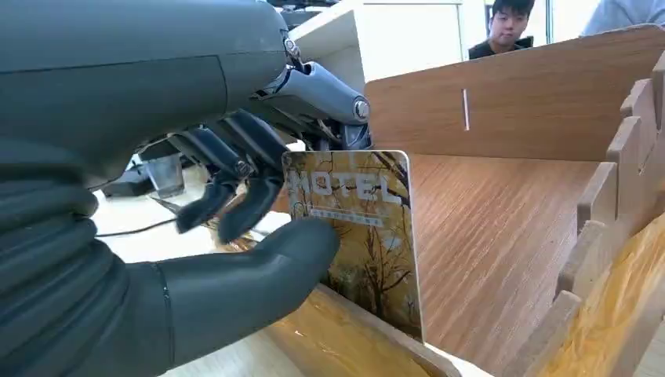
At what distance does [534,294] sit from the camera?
0.454 feet

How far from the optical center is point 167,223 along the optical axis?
1.737ft

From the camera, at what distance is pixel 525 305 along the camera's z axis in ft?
0.446

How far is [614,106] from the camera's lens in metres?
0.171

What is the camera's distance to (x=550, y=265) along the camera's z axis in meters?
0.145

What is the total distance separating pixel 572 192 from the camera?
17.3cm

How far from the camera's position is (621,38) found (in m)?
0.160

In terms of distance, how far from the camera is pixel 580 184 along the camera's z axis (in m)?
0.175

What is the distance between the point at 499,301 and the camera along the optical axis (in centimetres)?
14.2
